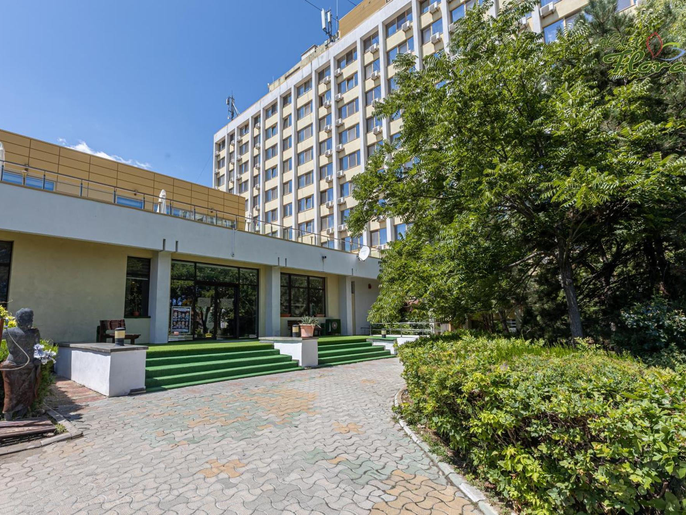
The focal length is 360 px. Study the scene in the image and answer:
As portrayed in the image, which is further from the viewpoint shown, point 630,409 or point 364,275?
point 364,275

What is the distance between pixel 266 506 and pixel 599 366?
3463mm

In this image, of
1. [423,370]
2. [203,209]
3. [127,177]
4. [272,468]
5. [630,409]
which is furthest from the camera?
[127,177]

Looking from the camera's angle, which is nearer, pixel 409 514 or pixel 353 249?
pixel 409 514

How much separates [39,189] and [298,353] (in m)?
9.09

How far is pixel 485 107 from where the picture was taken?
7.24 meters

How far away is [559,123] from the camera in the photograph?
21.6 ft

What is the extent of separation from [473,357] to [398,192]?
571cm

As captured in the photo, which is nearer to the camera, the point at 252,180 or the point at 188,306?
the point at 188,306

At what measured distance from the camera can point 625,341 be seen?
26.7ft

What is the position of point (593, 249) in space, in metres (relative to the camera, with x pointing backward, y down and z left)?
(-9.59, -0.22, -6.48)

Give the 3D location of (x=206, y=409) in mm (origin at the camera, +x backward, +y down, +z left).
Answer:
(-6554, 2770, 2494)

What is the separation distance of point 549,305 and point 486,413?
353 inches

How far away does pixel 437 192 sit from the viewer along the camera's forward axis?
30.7 ft

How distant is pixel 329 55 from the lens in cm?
3248

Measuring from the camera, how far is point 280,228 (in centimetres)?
1678

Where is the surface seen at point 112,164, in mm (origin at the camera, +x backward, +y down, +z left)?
(-17383, -4524, 11218)

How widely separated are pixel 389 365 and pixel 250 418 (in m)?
7.81

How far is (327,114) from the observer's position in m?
32.2

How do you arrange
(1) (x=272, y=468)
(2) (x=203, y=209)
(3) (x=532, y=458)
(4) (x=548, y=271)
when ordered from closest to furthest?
(3) (x=532, y=458)
(1) (x=272, y=468)
(4) (x=548, y=271)
(2) (x=203, y=209)

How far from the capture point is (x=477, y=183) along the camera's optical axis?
7354 mm

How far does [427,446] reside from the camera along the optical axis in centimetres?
476

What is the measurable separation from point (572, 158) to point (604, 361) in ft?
13.8
